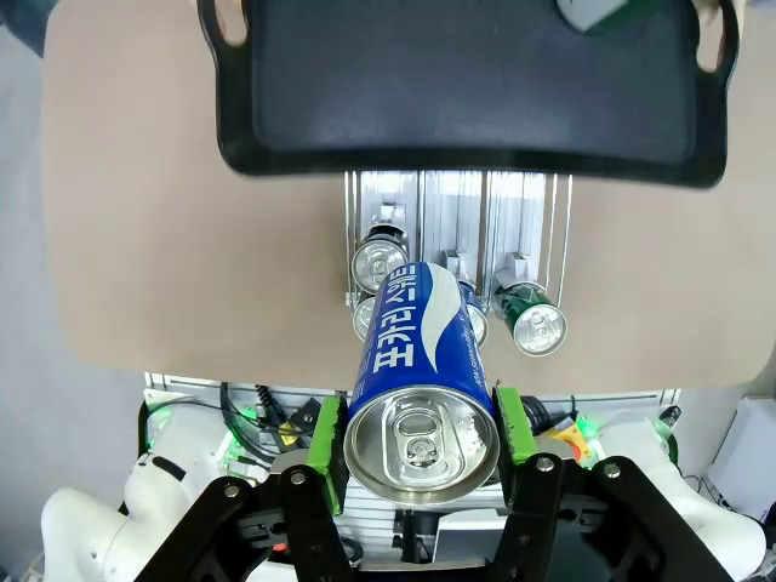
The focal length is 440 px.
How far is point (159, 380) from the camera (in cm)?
76.4
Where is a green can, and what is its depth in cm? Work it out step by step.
Position in the image: (537, 326)
Opposite edges: (508, 329), (555, 305)
Size in pixels = sqrt((555 - 508)^2 + (329 - 305)^2) = 53 px
True size: about 4.9 cm
Depth = focal length * true size / size in pixels = 440 * 4.9 / 53 = 40.7 cm
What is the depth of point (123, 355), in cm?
59.1
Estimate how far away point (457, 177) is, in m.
0.481
